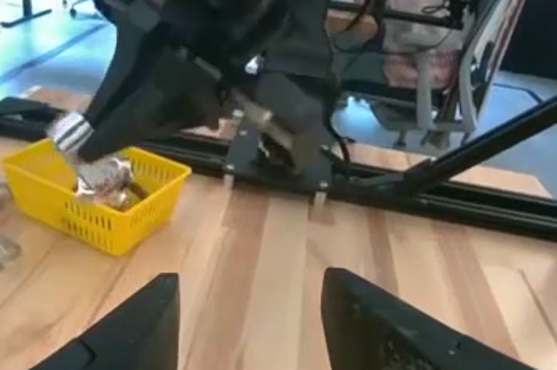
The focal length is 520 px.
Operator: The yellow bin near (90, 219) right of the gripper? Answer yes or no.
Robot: No.
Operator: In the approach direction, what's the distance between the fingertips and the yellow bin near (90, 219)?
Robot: 33.0 cm.
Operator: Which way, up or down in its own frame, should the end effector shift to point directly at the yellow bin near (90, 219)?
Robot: Down.
